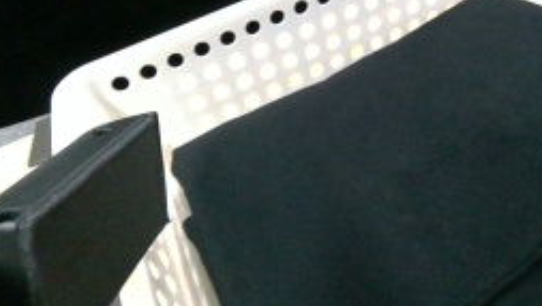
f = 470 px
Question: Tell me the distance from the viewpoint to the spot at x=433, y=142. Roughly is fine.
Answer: Roughly 22 cm.

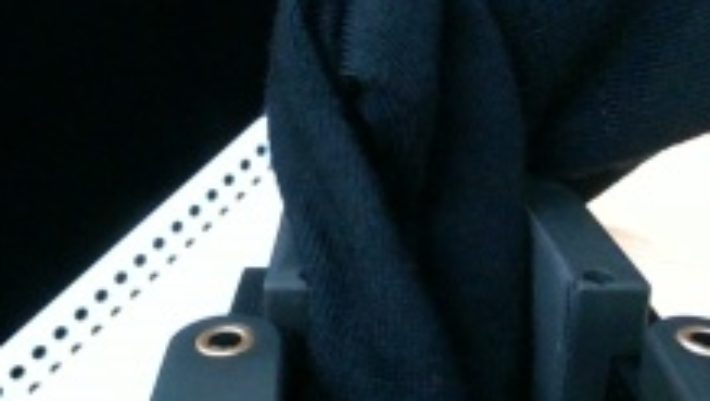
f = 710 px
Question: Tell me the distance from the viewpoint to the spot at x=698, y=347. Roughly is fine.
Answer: Roughly 7 cm.

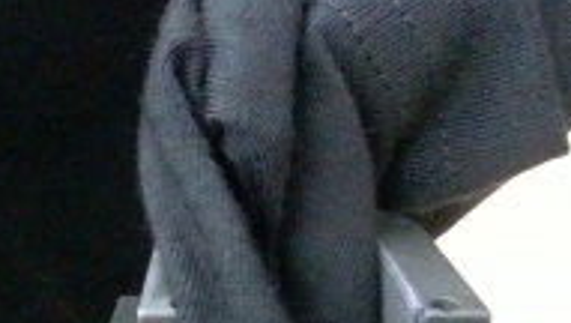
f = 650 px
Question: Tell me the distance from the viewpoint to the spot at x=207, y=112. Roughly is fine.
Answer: Roughly 8 cm.

